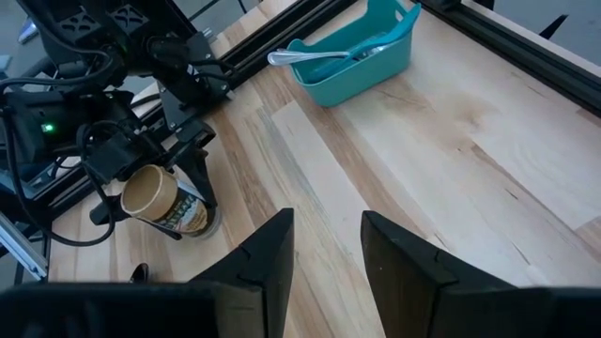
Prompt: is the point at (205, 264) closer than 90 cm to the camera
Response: yes

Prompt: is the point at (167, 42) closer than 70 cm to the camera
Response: yes

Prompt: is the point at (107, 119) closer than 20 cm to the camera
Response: no

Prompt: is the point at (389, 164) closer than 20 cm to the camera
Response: no

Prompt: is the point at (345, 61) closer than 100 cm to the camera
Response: yes

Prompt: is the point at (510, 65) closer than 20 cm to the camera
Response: no

